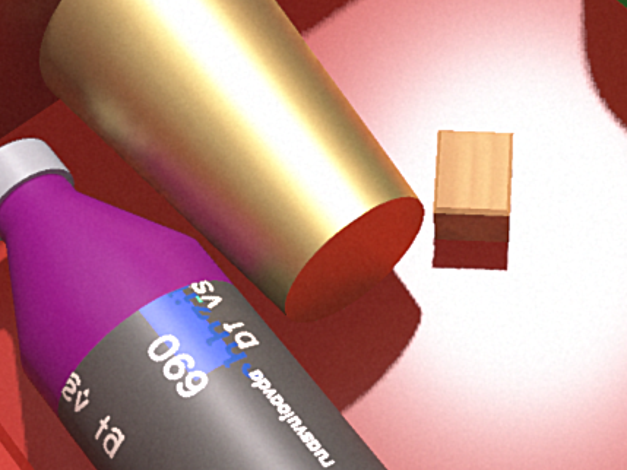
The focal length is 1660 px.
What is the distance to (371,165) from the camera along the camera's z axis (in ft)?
1.537

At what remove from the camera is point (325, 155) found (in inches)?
18.29

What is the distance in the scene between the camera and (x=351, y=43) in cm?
55.4

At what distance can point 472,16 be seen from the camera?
0.554m

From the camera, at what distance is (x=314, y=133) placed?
46.8 centimetres

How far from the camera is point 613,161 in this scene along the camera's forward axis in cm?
52.6

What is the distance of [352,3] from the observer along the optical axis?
561mm

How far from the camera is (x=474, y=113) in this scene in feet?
1.766

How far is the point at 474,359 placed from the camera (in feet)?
1.644
